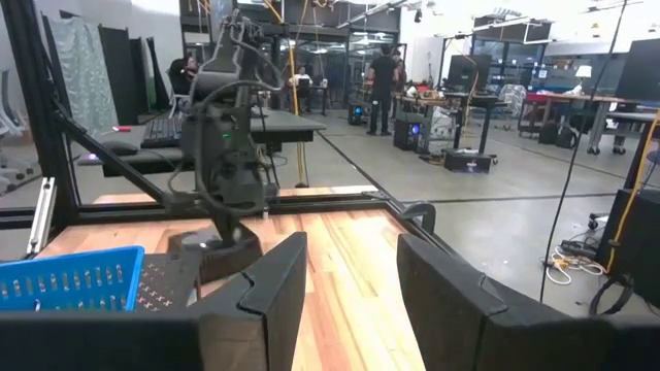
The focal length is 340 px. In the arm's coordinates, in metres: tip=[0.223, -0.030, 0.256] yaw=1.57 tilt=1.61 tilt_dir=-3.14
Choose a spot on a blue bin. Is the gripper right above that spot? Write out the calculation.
Blue bin: at (88, 281)
Spot straight below the gripper: below the picture
Error right in the picture ≈ -0.187 m
Error up in the picture ≈ 0.117 m
Picture right, in the arm's axes = (cos(yaw), sin(yaw)) = (cos(1.57), sin(1.57)) = (0.001, 1.000)
Picture up, in the arm's axes = (-sin(yaw), cos(yaw)) = (-1.000, 0.001)
Move = error right × picture right + error up × picture up = -0.187 × (0.001, 1.000) + 0.117 × (-1.000, 0.001) = (-0.117, -0.187) m
Goal = tip + move = (0.223, -0.030) + (-0.117, -0.187) = (0.106, -0.217) m
Length of the move = √((-0.117)² + (-0.187)²) = 0.221 m
Lined up (within 0.02 m)? 0.221 ≥ 0.02, so no
